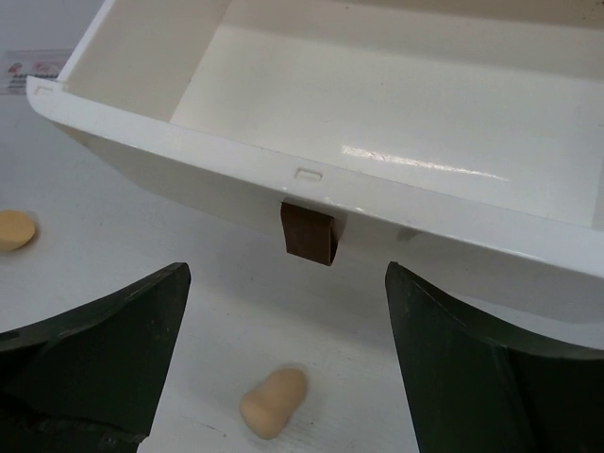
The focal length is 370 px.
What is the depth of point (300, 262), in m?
0.34
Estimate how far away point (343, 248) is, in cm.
16.3
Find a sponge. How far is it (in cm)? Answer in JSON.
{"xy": [274, 402], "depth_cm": 27.4}
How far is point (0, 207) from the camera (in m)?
0.42
